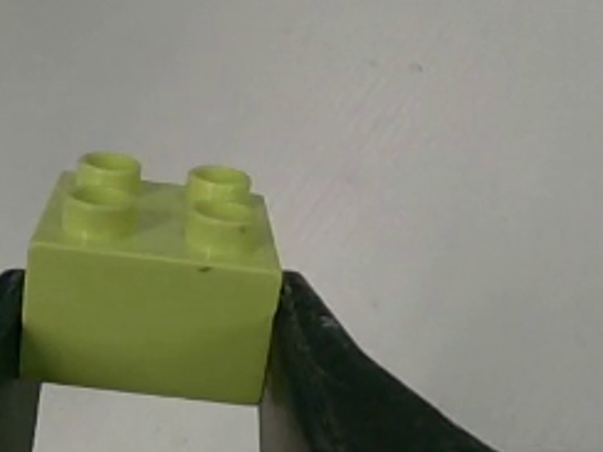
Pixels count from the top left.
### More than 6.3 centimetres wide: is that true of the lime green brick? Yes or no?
no

